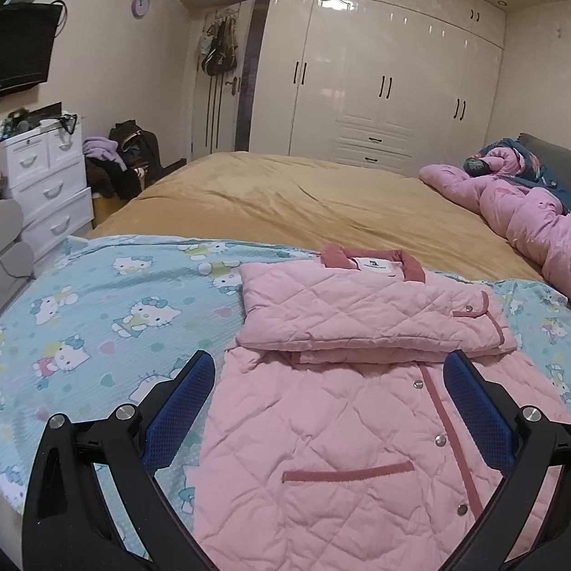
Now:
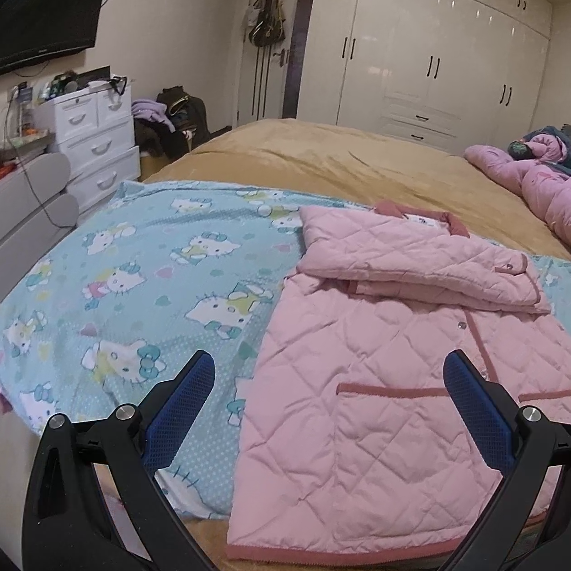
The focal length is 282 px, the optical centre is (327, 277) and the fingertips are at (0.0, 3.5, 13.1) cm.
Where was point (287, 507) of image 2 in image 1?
out of view
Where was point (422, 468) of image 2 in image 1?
[378, 547]
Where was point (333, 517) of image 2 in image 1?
out of view
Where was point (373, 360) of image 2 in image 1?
[319, 442]
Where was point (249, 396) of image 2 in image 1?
[198, 485]
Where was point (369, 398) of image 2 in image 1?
[316, 485]
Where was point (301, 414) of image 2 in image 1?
[248, 506]
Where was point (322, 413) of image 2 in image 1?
[269, 503]
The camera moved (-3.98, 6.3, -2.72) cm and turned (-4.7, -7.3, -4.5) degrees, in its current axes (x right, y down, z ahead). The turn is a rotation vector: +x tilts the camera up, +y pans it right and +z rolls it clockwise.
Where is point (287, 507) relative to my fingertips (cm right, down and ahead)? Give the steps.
Same point in image 1: out of view, so can't triangulate
Depth ~ 17.2 cm
Right of the camera ~ -3.3 cm
Down from the camera ~ 19.0 cm
Offset = (right, down, depth) - fingertips = (-3.3, 19.0, 17.2) - (0.0, 3.5, 13.1) = (-3.3, 15.5, 4.1) cm
Between the fingers? no
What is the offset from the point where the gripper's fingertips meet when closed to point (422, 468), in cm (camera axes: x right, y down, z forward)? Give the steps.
Same point in image 1: (378, 547)
Lens distortion: too large to triangulate
Depth ~ 21.3 cm
Right of the camera ~ 9.1 cm
Down from the camera ~ 18.3 cm
Offset = (right, down, depth) - fingertips = (9.1, 18.3, 21.3) - (0.0, 3.5, 13.1) = (9.1, 14.8, 8.2) cm
Between the fingers? no
